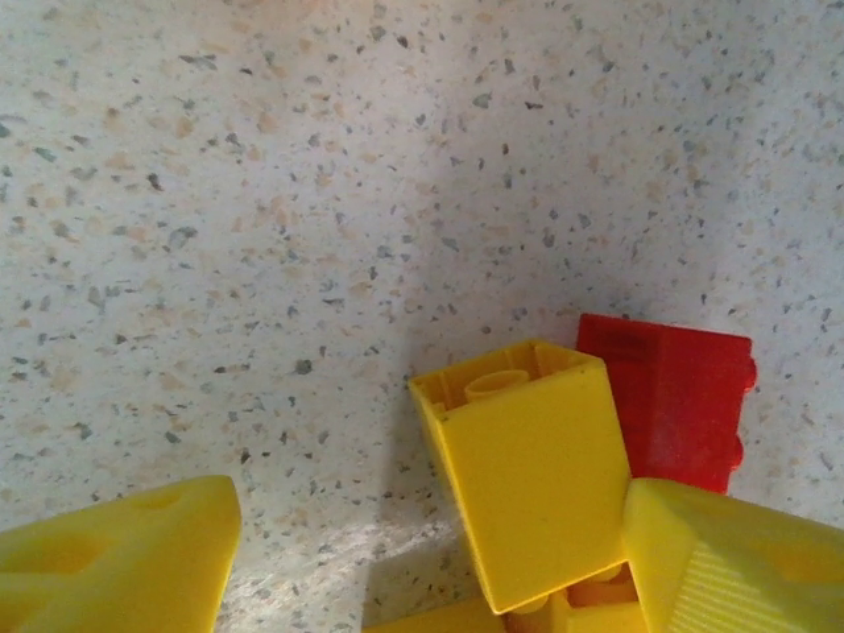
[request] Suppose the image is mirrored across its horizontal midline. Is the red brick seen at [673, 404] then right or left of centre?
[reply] right
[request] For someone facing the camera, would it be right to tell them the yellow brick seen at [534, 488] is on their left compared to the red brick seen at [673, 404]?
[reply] no
